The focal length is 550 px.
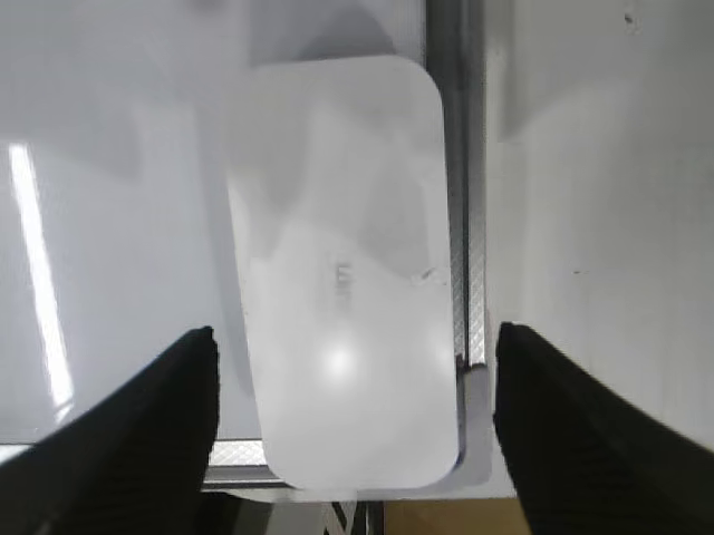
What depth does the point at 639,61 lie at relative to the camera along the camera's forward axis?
17.8cm

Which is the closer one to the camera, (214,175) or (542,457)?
(542,457)

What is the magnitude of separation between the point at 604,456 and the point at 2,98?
0.653ft

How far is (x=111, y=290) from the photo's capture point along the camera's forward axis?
7.64 inches

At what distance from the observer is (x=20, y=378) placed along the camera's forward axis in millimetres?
203

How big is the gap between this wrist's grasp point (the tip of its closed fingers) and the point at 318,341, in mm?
39

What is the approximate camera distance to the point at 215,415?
0.119 meters

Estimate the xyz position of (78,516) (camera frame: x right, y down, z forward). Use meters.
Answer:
(-0.032, 0.031, 0.064)

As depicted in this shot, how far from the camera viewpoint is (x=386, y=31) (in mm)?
172

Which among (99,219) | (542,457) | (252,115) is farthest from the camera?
(99,219)

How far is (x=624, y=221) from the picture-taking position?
7.54 inches

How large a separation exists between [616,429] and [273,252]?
0.327 feet

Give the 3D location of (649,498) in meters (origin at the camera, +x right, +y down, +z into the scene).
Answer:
(0.033, 0.029, 0.063)

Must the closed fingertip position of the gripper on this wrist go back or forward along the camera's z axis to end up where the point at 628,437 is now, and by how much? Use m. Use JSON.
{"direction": "back", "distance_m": 0.045}

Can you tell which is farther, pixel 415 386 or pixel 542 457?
pixel 415 386

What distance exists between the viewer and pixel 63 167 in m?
0.185

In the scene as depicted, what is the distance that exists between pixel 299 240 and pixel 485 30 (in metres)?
0.092

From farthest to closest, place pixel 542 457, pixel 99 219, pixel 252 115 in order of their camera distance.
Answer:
pixel 99 219 → pixel 252 115 → pixel 542 457

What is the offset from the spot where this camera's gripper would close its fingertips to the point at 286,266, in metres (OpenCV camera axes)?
(-0.020, -0.020, 0.033)

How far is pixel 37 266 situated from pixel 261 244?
0.094 m

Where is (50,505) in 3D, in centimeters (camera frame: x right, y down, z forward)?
(-3.4, 2.9, 6.1)

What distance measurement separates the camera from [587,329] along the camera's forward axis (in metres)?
0.202

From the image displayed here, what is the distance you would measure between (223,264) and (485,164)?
0.097 metres

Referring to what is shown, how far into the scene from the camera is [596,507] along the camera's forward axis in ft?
0.250

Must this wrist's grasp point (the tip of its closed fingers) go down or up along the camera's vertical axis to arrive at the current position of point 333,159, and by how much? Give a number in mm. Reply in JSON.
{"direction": "up", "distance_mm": 49}

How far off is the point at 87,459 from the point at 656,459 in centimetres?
7.3

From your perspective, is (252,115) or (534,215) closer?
(252,115)
